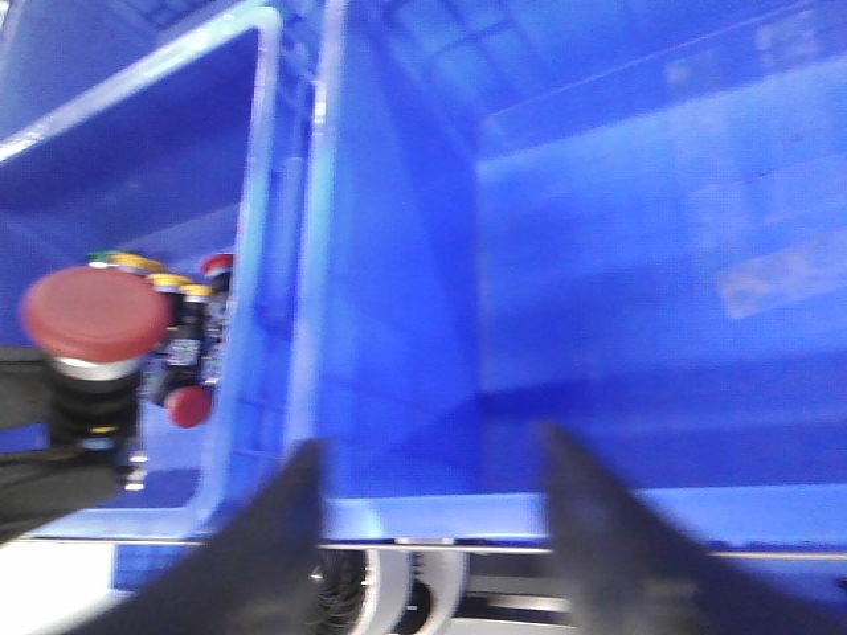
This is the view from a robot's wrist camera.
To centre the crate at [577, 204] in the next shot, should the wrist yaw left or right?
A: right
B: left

A

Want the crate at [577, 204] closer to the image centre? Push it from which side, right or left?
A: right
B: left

A

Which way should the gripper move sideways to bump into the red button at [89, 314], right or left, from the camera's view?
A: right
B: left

B

